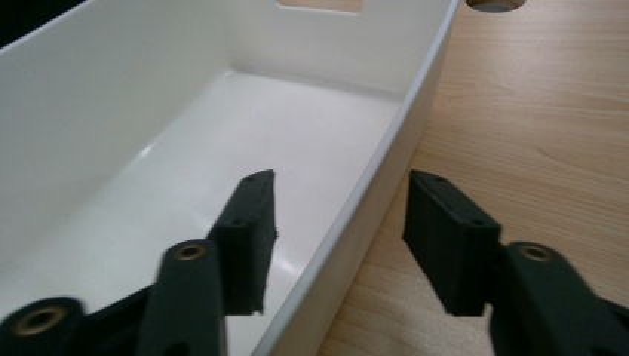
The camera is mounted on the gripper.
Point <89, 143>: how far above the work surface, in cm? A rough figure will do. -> 3
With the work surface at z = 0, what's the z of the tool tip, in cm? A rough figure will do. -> 6
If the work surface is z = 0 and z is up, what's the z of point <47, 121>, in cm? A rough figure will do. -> 6
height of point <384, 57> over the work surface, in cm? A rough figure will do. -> 3
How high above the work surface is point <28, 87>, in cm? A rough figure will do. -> 7
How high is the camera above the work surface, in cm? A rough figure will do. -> 16
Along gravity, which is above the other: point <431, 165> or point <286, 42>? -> point <286, 42>
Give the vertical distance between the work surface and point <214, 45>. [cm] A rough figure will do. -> 3
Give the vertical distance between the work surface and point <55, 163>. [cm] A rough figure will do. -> 4
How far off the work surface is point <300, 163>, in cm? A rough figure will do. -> 0
